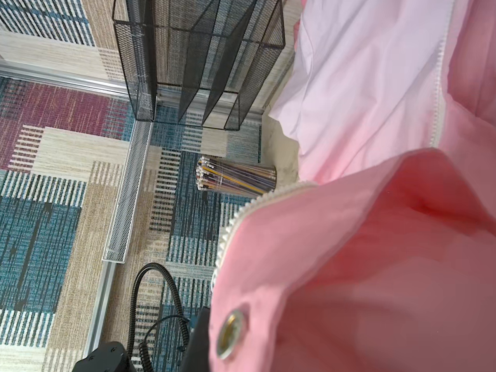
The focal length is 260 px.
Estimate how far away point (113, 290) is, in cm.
69.7
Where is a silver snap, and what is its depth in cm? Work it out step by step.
Pixel: (230, 334)
Endpoints: (219, 358), (243, 310)
Size in pixels = sqrt((243 - 219)**2 + (358 - 310)**2) = 54 px
Real size ~ 1.5 cm
Depth = focal length * real size / size in pixels = 260 * 1.5 / 54 = 7.2 cm
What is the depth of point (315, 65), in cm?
36.7
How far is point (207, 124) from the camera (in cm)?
77.8
